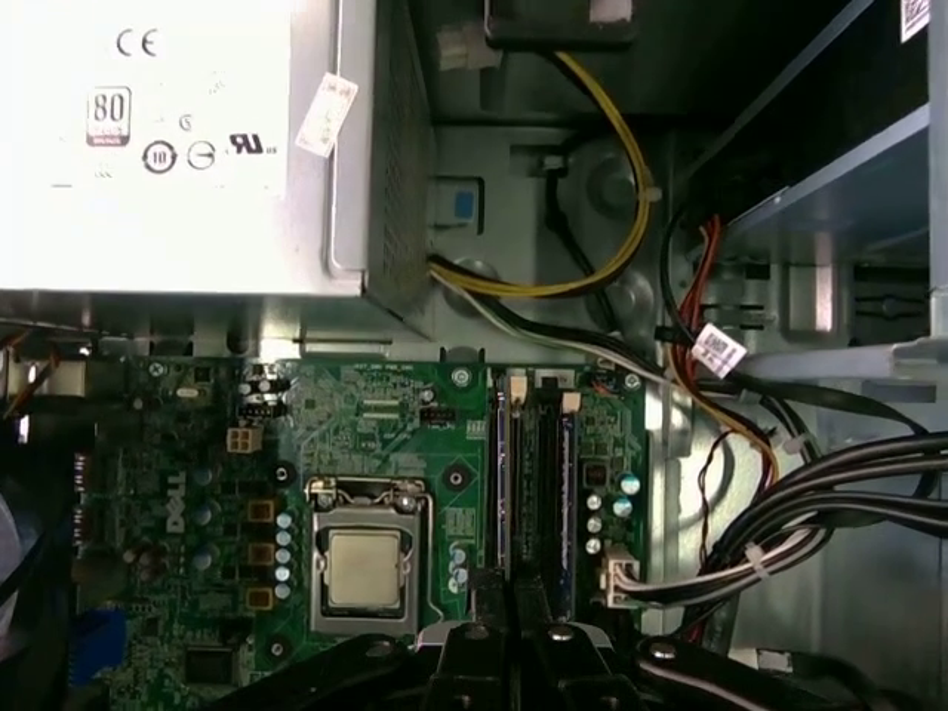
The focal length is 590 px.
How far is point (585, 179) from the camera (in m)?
0.263
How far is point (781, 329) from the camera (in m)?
0.257
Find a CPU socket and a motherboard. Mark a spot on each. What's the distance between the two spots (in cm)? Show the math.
CPU socket: pixel (371, 529), depth ≈ 24.5 cm
Motherboard: pixel (282, 510), depth ≈ 25.0 cm
Gap in the image plane ≈ 3.9 cm
Depth gap = 25.0 - 24.5 = 0.5 cm
Distance = sqrt(gap in the image plane^2 + depth gap^2) = sqrt(3.9^2 + 0.5^2) = 3.9 cm
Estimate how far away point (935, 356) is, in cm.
11.1
